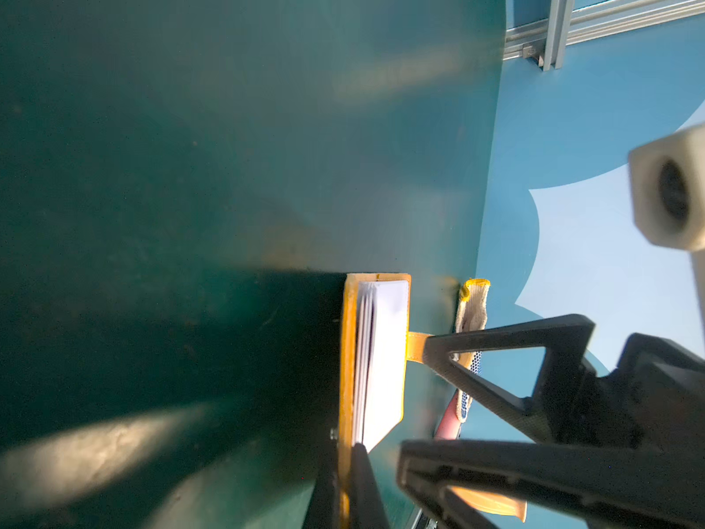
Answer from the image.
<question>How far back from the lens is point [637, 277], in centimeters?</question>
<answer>54.3 cm.</answer>
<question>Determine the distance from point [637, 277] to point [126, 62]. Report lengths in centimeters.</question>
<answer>72.9 cm.</answer>
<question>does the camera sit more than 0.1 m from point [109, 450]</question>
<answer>No.</answer>
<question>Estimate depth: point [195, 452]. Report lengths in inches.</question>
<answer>3.1 in.</answer>
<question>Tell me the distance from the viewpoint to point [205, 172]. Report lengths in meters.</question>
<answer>0.078 m.</answer>
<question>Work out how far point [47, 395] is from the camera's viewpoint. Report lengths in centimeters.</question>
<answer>5.1 cm.</answer>
